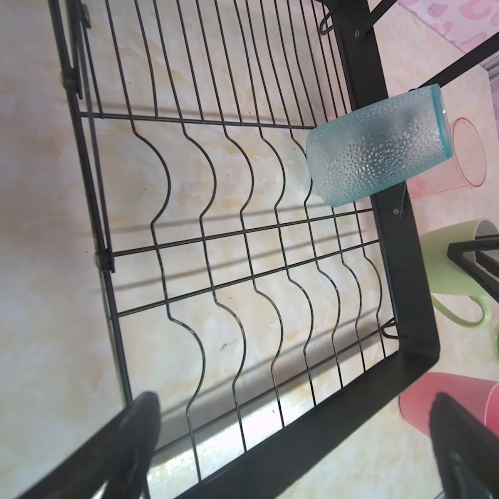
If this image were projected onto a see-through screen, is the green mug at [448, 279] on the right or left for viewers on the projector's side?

Right

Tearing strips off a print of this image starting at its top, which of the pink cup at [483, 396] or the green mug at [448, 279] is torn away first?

The green mug

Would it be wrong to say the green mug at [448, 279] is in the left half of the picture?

Yes

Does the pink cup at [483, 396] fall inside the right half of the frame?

Yes

